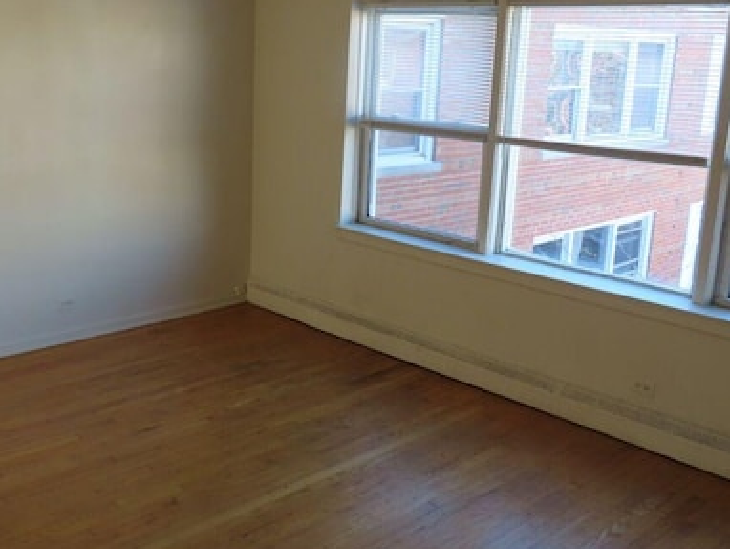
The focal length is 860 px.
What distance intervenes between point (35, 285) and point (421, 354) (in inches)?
87.9

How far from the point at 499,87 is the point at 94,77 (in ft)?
7.38

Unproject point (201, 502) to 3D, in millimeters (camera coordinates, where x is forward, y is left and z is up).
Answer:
(3350, 645, -896)

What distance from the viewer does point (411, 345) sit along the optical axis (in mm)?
4960

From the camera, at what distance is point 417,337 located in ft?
16.2

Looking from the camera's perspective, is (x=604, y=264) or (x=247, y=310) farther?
(x=247, y=310)

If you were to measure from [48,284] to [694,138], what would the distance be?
344 centimetres

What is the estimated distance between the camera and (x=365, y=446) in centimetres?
392

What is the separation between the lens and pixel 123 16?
478 centimetres

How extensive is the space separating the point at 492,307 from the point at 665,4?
1662 millimetres

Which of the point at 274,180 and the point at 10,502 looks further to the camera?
the point at 274,180

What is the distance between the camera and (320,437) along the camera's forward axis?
3.98 m

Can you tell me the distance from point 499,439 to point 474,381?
2.05 feet

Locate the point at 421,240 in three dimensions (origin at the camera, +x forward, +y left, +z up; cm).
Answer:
(496, -32, 20)

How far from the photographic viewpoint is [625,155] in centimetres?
404

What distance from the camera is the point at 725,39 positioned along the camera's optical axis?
365cm

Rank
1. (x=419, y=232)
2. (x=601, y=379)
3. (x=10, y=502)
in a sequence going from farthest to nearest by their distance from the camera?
(x=419, y=232) > (x=601, y=379) > (x=10, y=502)

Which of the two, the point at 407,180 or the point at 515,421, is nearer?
the point at 515,421

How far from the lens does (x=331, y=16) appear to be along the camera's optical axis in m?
5.04

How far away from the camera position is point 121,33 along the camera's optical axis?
4795mm

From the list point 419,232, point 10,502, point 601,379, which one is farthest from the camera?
point 419,232

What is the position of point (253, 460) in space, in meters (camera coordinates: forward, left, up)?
(3.72, 0.49, -0.81)

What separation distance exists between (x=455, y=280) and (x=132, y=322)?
2038mm
